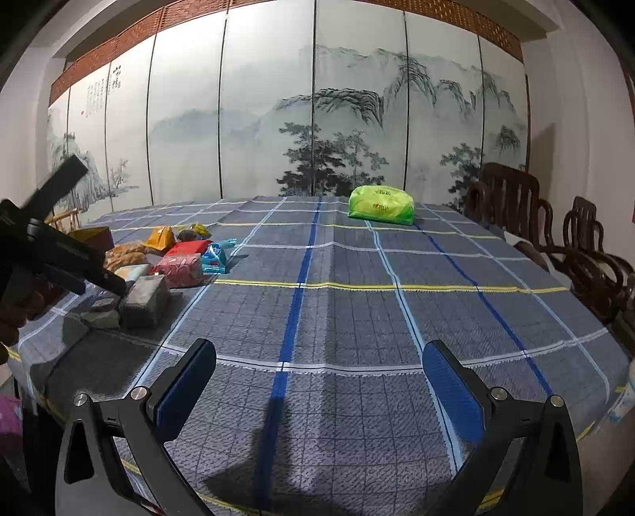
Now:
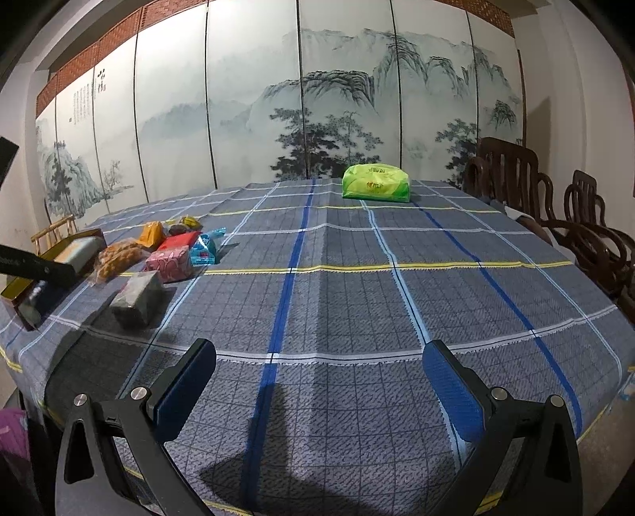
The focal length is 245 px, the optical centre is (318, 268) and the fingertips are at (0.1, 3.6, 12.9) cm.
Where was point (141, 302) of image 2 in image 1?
[151, 305]
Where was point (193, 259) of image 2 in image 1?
[203, 267]
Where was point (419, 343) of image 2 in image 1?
[419, 359]
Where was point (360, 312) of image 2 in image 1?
[365, 328]
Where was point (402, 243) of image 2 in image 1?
[405, 265]
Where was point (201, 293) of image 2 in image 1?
[212, 300]
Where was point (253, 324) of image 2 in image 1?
[264, 334]
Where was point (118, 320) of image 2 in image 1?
[127, 320]
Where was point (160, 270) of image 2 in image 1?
[169, 275]
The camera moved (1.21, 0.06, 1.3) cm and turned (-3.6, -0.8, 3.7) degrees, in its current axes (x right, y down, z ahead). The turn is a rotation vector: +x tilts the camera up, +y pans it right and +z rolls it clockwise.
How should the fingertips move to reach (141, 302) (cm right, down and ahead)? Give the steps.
Match in image 1: (151, 305)
Lens distortion: too large to triangulate
Depth by eye ≈ 16.9 cm
Right of the camera ≈ -15.3 cm
Down from the camera ≈ 2.9 cm
Offset = (right, down, depth) − fingertips = (-15.3, 2.9, 16.9) − (0.1, 3.6, 12.9) = (-15.4, -0.7, 4.0) cm
Between the fingers? no
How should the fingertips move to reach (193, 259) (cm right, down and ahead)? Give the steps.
Match in image 1: (203, 267)
Lens distortion: too large to triangulate
Depth by eye ≈ 26.6 cm
Right of the camera ≈ -15.0 cm
Down from the camera ≈ -1.1 cm
Offset = (right, down, depth) − fingertips = (-15.0, -1.1, 26.6) − (0.1, 3.6, 12.9) = (-15.1, -4.7, 13.7) cm
Between the fingers? no
